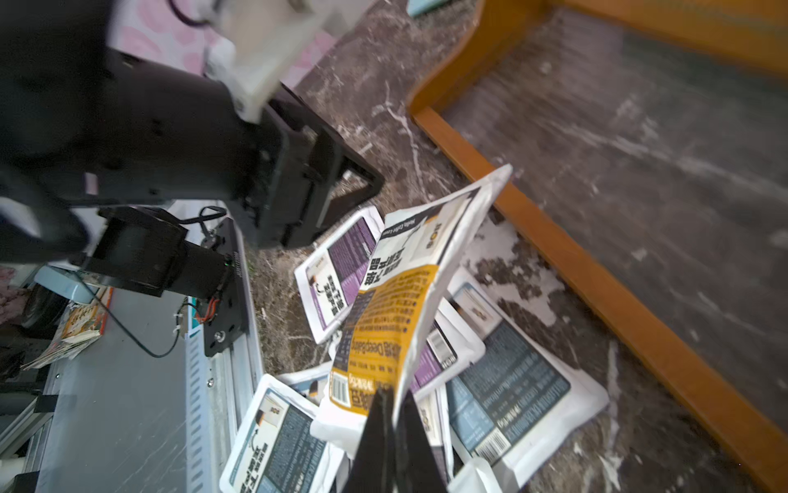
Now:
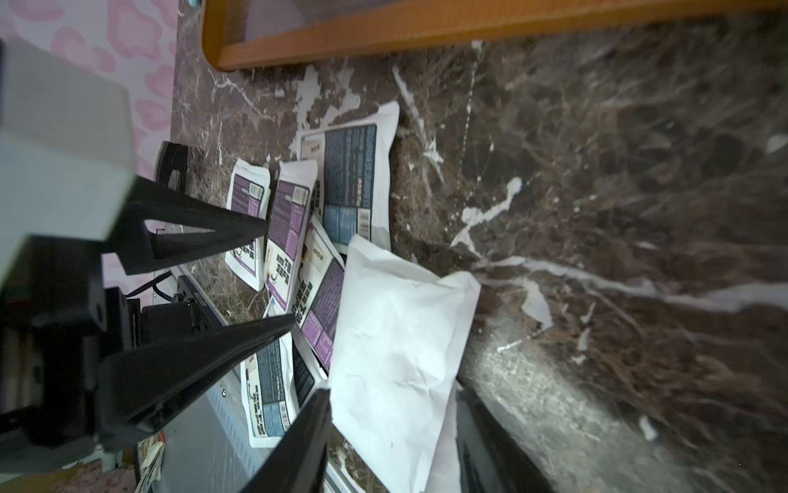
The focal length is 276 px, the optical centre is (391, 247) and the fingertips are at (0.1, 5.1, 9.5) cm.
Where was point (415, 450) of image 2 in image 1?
out of view
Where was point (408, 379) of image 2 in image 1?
out of view
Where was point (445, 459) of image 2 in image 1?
out of view
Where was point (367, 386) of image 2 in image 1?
out of view
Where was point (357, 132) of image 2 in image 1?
[544, 368]
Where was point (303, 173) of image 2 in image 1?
[456, 330]
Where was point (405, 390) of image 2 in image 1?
out of view
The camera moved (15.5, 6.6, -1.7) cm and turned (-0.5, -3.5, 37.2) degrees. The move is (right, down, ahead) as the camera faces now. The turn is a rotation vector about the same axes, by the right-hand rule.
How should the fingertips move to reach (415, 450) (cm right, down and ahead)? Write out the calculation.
In image 1: out of view, so can't triangulate
Depth ≈ 14.9 cm
Right of the camera ≈ 1.3 cm
Down from the camera ≈ 10.3 cm
Offset = (right, down, depth) - fingertips = (1.3, 10.3, 14.9) - (0.1, 5.1, 9.5) = (1.2, 5.2, 5.4) cm
Between the fingers? no
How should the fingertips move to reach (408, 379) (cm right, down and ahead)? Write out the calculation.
In image 1: out of view, so can't triangulate
Depth ≈ 15.0 cm
Right of the camera ≈ 0.9 cm
Down from the camera ≈ 6.7 cm
Offset = (right, down, depth) - fingertips = (0.9, 6.7, 15.0) - (0.1, 5.1, 9.5) = (0.8, 1.6, 5.5) cm
Between the fingers? no
